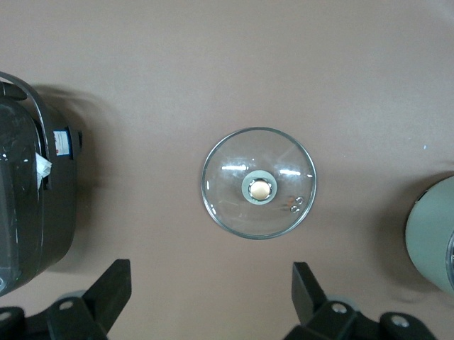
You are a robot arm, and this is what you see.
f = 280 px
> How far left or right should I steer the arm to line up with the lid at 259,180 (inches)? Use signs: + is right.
+2.6
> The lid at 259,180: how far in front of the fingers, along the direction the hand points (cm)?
36.4
